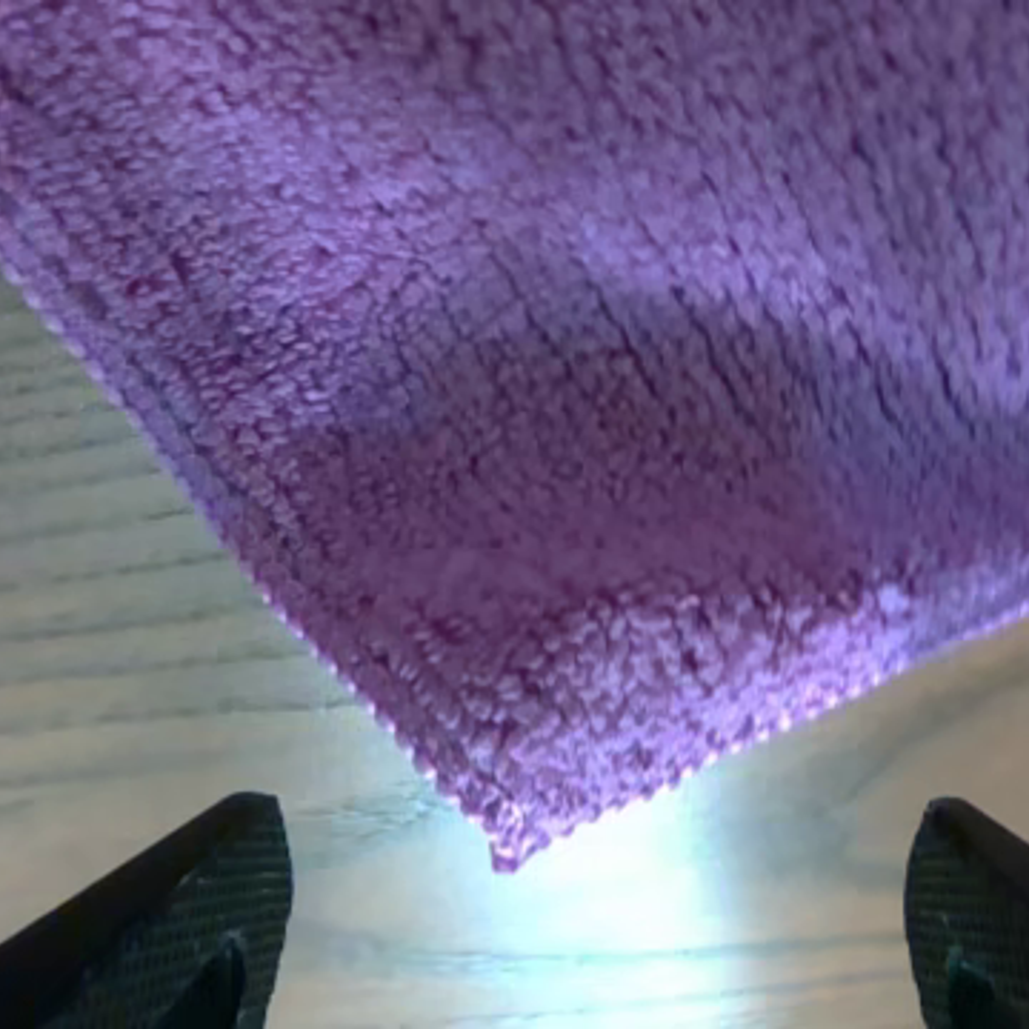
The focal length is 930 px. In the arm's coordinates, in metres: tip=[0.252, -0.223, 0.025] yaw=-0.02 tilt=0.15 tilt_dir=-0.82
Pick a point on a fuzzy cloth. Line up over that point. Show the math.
Fuzzy cloth: at (670, 332)
Spot straight below the gripper: (557, 633)
Error right in the image ~ 0.012 m
Error up in the image ~ 0.044 m
Image right, in the arm's axes = (cos(yaw), sin(yaw)) = (cos(-0.02), sin(-0.02)) = (1.000, -0.020)
Image up, in the arm's axes = (-sin(yaw), cos(yaw)) = (0.020, 1.000)
Move = error right * image right + error up * image up = 0.012 * (1.000, -0.020) + 0.044 * (0.020, 1.000) = (0.013, 0.044) m
Goal = tip + move = (0.252, -0.223) + (0.013, 0.044) = (0.265, -0.179) m
Distance to move = sqrt(0.013**2 + 0.044**2) = 0.046 m
Lined up already (within 0.02 m)? 0.046 >= 0.02, so no
